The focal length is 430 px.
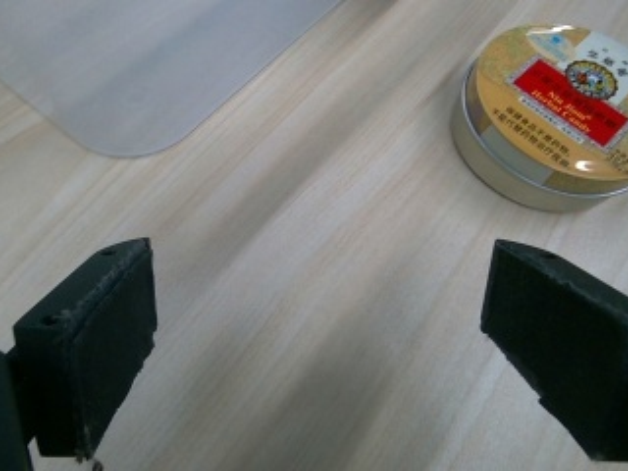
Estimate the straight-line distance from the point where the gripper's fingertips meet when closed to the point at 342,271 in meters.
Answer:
0.032

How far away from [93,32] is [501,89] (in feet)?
0.540

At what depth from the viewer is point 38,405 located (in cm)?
6.1

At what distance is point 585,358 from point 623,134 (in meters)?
0.110

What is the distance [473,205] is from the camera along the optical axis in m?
0.160

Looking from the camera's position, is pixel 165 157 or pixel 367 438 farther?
pixel 165 157

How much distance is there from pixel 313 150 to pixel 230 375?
0.086m

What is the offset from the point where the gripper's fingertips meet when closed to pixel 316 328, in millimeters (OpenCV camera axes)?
(0, 22, 21)

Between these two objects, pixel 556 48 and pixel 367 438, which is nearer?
pixel 367 438

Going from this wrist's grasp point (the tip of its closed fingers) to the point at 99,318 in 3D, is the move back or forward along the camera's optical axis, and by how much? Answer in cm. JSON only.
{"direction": "back", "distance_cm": 4.7}

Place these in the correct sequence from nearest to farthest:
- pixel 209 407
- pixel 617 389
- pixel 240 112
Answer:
pixel 617 389 → pixel 209 407 → pixel 240 112

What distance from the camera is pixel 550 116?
0.488ft

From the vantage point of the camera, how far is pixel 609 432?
0.226 feet

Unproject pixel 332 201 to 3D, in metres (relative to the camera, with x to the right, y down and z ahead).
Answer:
(0.006, -0.012, 0.154)

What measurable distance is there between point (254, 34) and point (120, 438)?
0.163m

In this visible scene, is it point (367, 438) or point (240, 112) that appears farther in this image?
point (240, 112)

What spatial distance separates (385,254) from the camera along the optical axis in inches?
5.83

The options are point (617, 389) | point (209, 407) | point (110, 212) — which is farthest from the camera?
point (110, 212)

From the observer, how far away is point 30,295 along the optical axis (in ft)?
0.422

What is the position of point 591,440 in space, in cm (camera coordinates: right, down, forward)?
(4.4, 3.3, 7.1)

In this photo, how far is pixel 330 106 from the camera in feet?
0.562

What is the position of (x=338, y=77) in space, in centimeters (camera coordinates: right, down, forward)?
(1.0, -6.6, 17.8)

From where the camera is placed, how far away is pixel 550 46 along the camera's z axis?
0.534 feet

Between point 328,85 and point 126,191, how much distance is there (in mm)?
91

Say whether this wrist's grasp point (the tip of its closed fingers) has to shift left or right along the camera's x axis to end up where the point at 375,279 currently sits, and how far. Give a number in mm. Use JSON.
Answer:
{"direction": "right", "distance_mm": 19}

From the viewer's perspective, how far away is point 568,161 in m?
0.141
